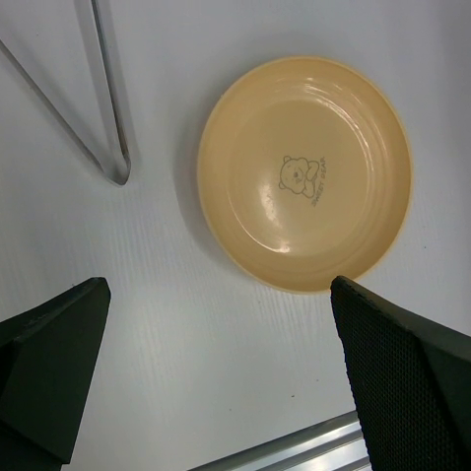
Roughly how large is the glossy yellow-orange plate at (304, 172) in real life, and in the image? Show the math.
Actual size: about 19.7 cm
Opposite edges: (304, 57), (304, 292)
Apparent size = 292 - 57 = 235 px
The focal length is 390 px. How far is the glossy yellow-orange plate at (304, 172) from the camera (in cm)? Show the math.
Depth = focal length * actual size / apparent size = 390 * 19.7 / 235 = 32.7 cm
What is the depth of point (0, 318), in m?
0.293
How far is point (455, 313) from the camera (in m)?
0.395
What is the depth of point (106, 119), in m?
0.306
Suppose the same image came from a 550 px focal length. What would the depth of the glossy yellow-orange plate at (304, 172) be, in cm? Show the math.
Depth = focal length * actual size / apparent size = 550 * 19.7 / 235 = 46.1 cm
